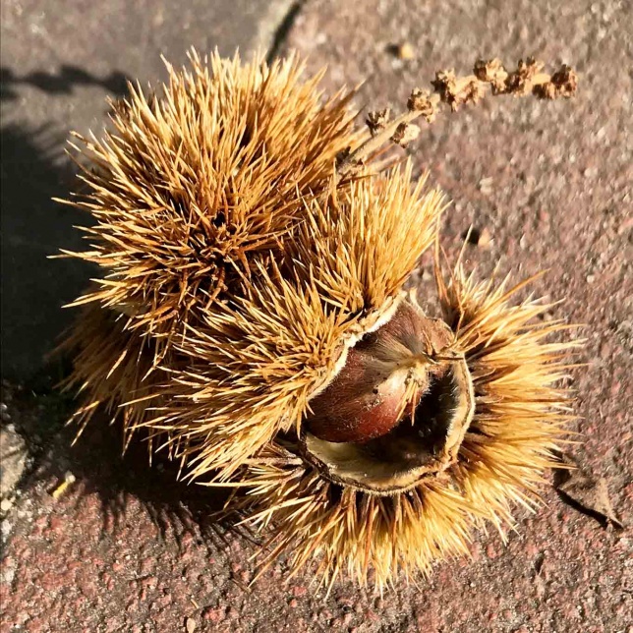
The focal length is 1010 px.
How wide is the dry leaf fragment seen at <586, 492> from the gripper's point of view? Report lengths in centimeters.
0.9 cm
So how far away from us is the dried stem in this picture?
A) 17.4 cm B) 8.2 cm C) 3.9 cm
A) 17.4 cm
From this photo, how wide is the dried stem? Report lengths in centimeters.
0.7 cm
Of the two, the brown chestnut nut and the dry leaf fragment seen at <586, 492>, which is closest to the camera?
A) the brown chestnut nut B) the dry leaf fragment
A) the brown chestnut nut
How long does the dry leaf fragment seen at <586, 492> measure from end to end?
A) 2.1 cm B) 10.1 cm C) 6.0 cm D) 3.5 cm
A) 2.1 cm
